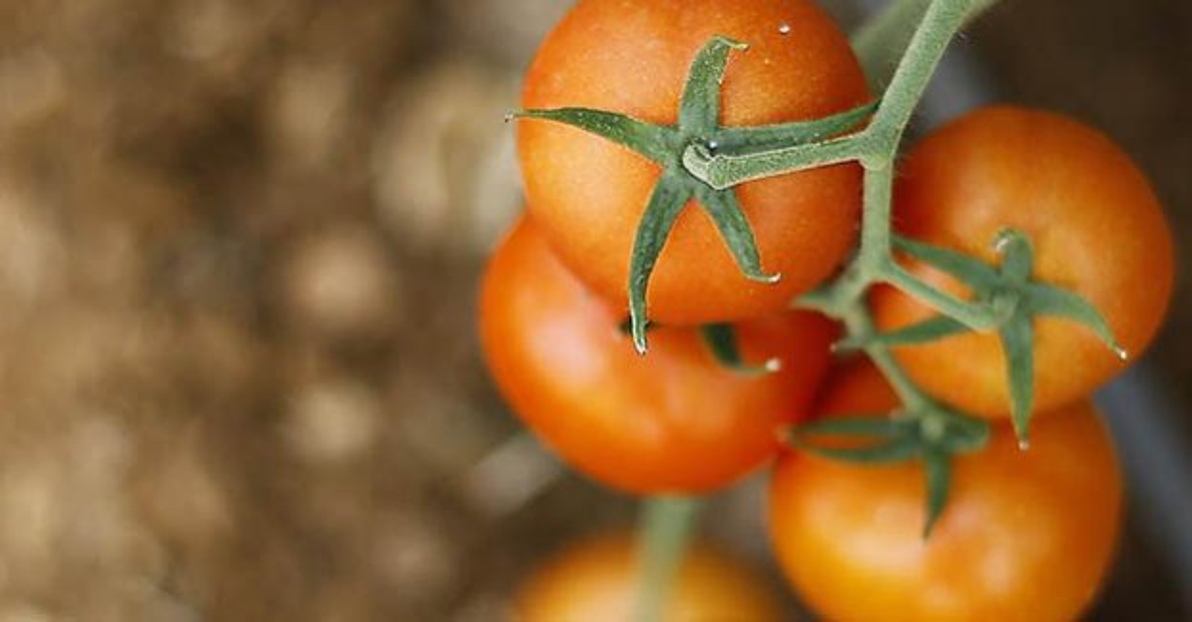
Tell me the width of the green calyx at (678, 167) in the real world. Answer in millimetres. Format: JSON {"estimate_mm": 51}
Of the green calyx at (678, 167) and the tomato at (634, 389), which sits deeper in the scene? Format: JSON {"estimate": "tomato"}
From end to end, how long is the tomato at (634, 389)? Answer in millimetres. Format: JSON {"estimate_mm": 67}
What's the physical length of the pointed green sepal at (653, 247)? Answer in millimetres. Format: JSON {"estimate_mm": 29}
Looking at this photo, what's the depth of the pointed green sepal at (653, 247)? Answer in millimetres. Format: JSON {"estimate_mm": 416}
